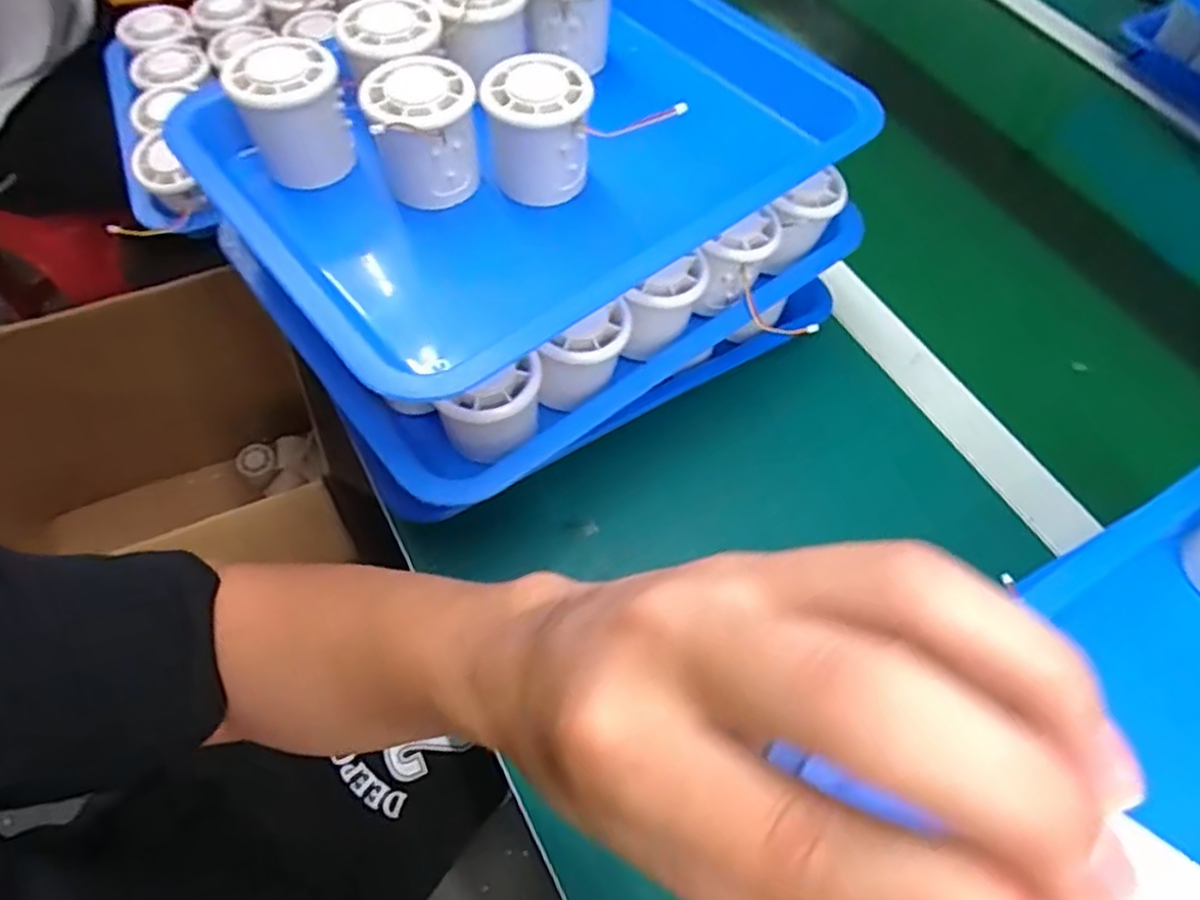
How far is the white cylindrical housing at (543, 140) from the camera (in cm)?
39.2
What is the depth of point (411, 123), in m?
0.358
